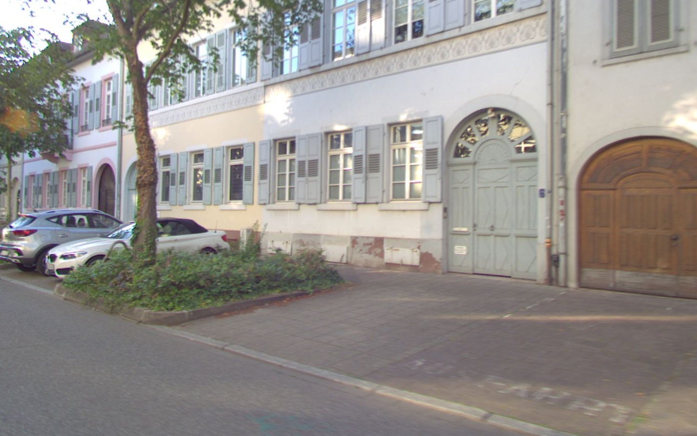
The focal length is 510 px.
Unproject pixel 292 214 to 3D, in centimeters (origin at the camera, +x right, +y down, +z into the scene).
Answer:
(-170, -9, 1528)

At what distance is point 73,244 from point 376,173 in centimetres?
727

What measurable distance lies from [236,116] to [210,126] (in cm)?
155

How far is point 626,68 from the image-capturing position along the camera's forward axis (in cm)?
943

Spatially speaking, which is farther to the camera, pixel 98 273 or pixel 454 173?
pixel 454 173

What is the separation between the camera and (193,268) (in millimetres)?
8461

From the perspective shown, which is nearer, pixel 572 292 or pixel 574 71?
pixel 572 292

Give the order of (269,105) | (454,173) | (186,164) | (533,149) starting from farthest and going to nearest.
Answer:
(186,164)
(269,105)
(454,173)
(533,149)

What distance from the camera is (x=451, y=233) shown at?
12.0m

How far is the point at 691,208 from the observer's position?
898 cm

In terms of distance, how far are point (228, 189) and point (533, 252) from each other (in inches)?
421

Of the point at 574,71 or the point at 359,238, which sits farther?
the point at 359,238

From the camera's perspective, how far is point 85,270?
1003cm

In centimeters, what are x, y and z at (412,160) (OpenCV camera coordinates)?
(157, -140, 1277)

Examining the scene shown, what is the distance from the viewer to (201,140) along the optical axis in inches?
729

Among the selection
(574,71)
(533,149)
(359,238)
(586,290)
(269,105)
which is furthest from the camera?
(269,105)

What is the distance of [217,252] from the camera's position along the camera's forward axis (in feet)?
40.8

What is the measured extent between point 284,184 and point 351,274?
16.9 ft

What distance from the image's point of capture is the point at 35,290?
1035 centimetres

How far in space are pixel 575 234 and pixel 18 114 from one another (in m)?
15.2

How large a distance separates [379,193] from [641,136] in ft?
19.1

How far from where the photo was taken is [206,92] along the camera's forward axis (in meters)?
18.3

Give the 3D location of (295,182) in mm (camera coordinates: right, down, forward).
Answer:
(-1594, -1017, 15140)
